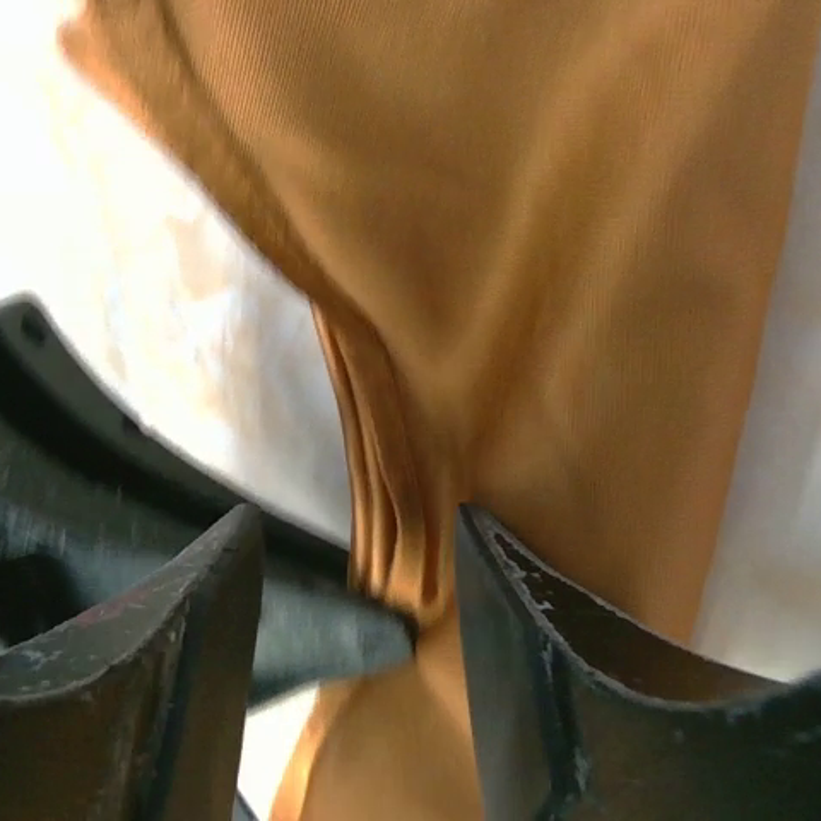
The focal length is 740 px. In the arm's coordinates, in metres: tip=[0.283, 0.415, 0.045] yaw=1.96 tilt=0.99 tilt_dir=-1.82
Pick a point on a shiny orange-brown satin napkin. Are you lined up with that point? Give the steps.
Shiny orange-brown satin napkin: at (502, 166)
Spot straight below the gripper: (397, 503)
Offset right in the image: about 0.015 m
Offset up in the image: about 0.067 m
Image right, in the arm's axes = (cos(yaw), sin(yaw)) = (cos(1.96), sin(1.96)) = (-0.379, 0.925)
Image up, in the arm's axes = (-sin(yaw), cos(yaw)) = (-0.925, -0.379)
Move = offset right * image right + offset up * image up = 0.015 * (-0.379, 0.925) + 0.067 * (-0.925, -0.379) = (-0.068, -0.012) m
Target = tip + move = (0.283, 0.415) + (-0.068, -0.012) = (0.215, 0.403) m
Length of the move = sqrt((-0.068)^2 + (-0.012)^2) = 0.069 m
Lined up (within 0.02 m)? 0.069 >= 0.02, so no
